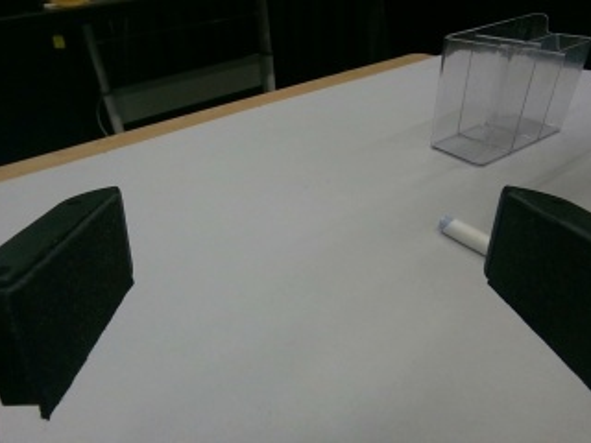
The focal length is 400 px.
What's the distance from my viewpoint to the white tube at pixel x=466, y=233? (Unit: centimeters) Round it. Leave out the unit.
27
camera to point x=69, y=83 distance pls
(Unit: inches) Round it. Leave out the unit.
64
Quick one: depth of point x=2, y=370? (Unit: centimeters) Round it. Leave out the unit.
6
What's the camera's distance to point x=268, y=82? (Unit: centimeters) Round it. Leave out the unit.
186
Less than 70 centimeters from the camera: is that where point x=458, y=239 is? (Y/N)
Y.
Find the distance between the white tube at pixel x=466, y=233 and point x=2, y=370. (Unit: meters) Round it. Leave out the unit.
0.27
